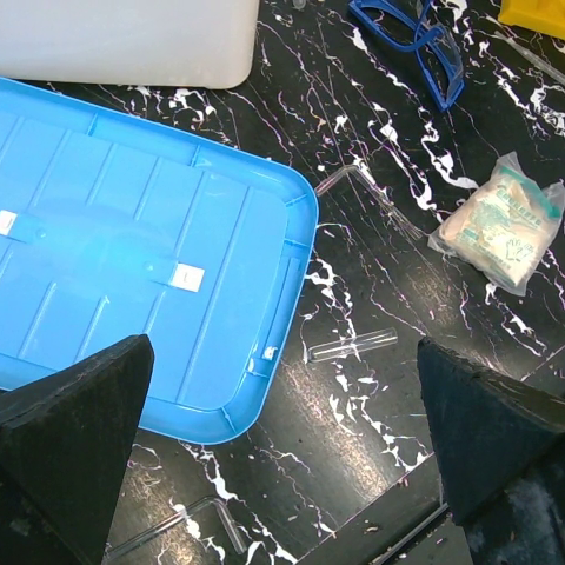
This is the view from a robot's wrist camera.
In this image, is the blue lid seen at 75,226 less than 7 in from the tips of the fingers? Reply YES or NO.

NO

